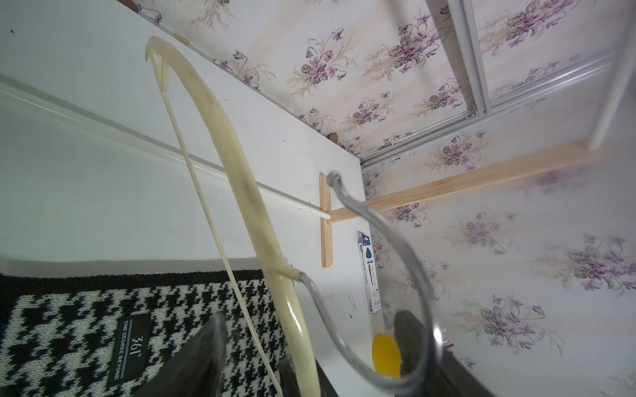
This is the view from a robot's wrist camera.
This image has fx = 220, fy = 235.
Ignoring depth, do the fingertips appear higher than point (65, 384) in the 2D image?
yes
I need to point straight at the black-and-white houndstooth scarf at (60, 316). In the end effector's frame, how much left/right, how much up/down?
left 22.7 cm, then down 9.2 cm
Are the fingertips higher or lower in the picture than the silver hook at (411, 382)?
higher
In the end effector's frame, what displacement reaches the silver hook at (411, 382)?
right 3.4 cm, then down 0.2 cm, then back 2.0 cm
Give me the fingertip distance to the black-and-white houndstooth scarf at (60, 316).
about 25.5 cm
